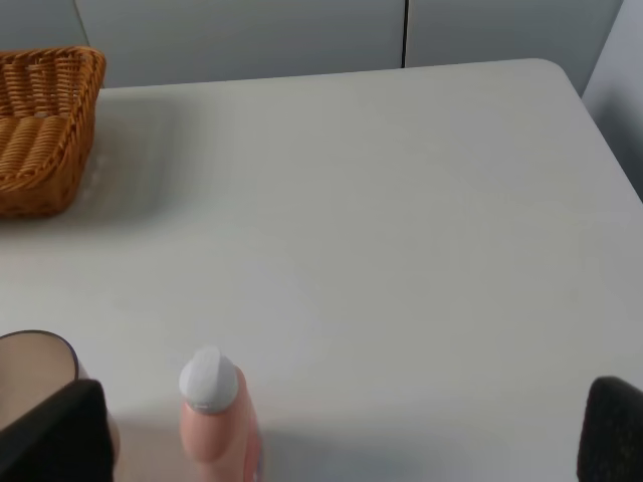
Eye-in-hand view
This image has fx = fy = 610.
Using depth, how far is the surface at (58, 318) from the surface at (27, 315)? 2.4 cm.
Is the pink bottle less than 70 cm away from where the picture was taken? Yes.
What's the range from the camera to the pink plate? Not found.
